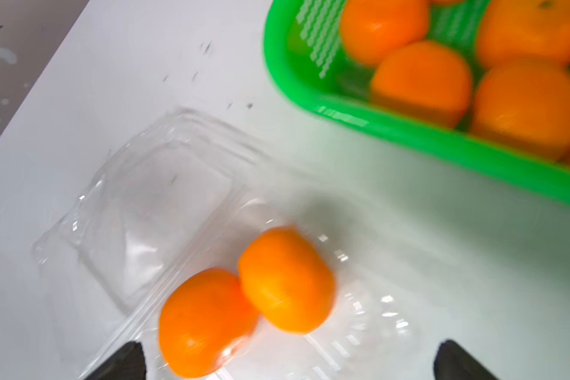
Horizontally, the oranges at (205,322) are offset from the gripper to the left.
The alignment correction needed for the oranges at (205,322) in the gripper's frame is 5.8 cm to the left and 7.9 cm down.
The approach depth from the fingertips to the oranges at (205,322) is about 7.9 cm.
